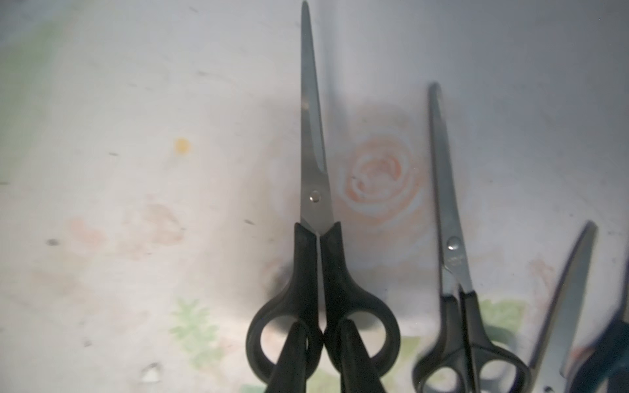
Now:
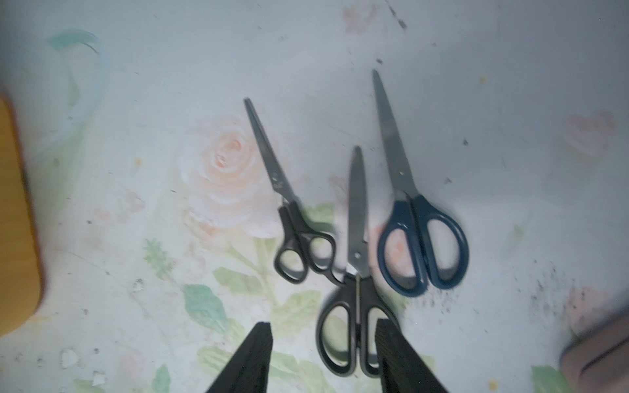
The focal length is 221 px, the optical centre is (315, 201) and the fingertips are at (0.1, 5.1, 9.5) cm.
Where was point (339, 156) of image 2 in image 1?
[557, 231]
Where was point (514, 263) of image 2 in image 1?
out of view
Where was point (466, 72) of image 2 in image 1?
out of view
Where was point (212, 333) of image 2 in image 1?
out of view
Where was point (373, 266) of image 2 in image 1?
out of view
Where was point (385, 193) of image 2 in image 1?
[605, 302]
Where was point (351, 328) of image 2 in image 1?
out of view
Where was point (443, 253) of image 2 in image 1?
out of view
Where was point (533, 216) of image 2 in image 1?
out of view
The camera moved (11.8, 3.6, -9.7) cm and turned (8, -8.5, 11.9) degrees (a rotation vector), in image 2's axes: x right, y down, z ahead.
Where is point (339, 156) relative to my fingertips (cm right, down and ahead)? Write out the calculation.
Same point in image 1: (557, 231)
Lens distortion: small
With the camera's turn undone = (557, 231) rotated by (-8, 8.5, -11.9) degrees = (653, 206)
Parallax in x = 653 - 339 = 314 px
Pixels from centre = 653 - 315 = 338 px
Depth = (focal length * move right - pixels from centre * move ahead) / parallax = (221 * 11.8 - 338 * (-9.7)) / 314 = (2607.8 - (-3278.6)) / 314 = 5886.4 / 314 = 18.7 cm
Right of the camera ≈ 2.0 cm
Down from the camera ≈ -3.6 cm
From the fingertips = (right, down, depth) - fingertips = (2.0, -3.6, 18.7) - (0.1, 5.1, 9.5) = (1.9, -8.7, 9.2) cm
Would closing now pinch that exact spot? no
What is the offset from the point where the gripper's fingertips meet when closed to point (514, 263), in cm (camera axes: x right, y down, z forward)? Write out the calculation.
Same point in image 1: out of view, so can't triangulate
Depth by eye ≈ 17.2 cm
Right of the camera ≈ 15.5 cm
Down from the camera ≈ 4.5 cm
From the fingertips = (right, down, depth) - fingertips = (15.5, 4.5, 17.2) - (0.1, 5.1, 9.5) = (15.4, -0.6, 7.7) cm
Would closing now pinch that exact spot? no
